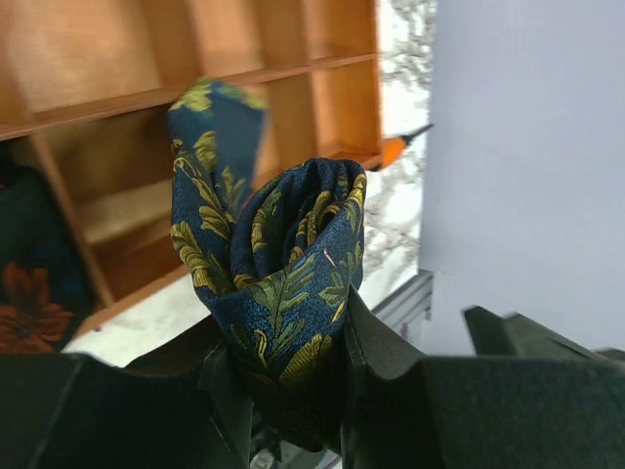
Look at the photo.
**Question:** Looking at this photo, what's the depth of the point at 479,35?
[A] 0.12 metres [B] 0.47 metres [C] 0.24 metres
**Answer:** B

**Question:** What's the length of the vector from the point at 377,17 to the point at 142,324?
[A] 0.11 metres [B] 0.28 metres [C] 0.18 metres
**Answer:** B

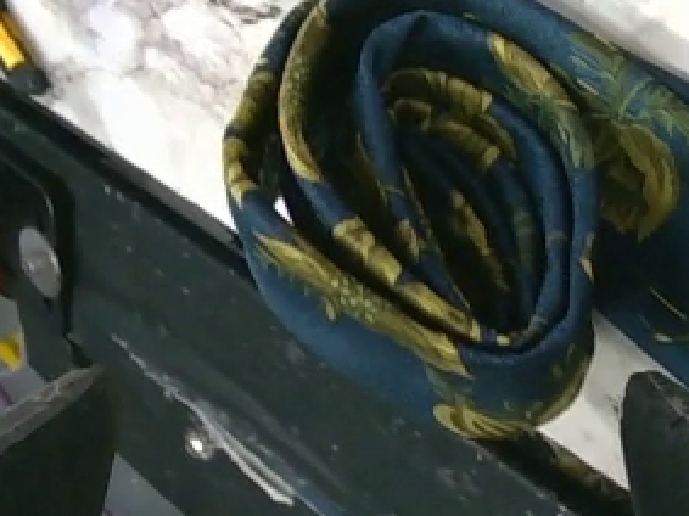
**Question:** Looking at this photo, what's the depth of the point at 624,15?
[A] 0.17 metres [B] 0.29 metres
**Answer:** A

**Question:** What's the length of the vector from the point at 456,86 to the point at 614,225?
[A] 0.02 metres [B] 0.04 metres
**Answer:** B

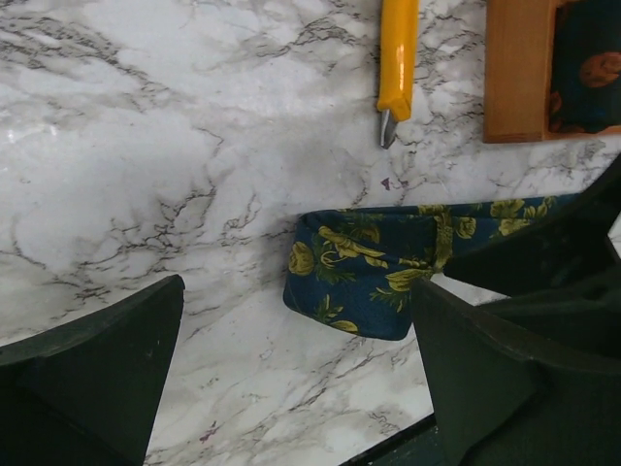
**Question:** Looking at this photo, what's the depth of the point at 78,444?
[A] 0.13 metres [B] 0.08 metres [C] 0.21 metres [D] 0.05 metres
**Answer:** B

**Question:** What's the length of the vector from the point at 78,444 to the point at 245,77?
[A] 0.09 metres [B] 0.18 metres
**Answer:** B

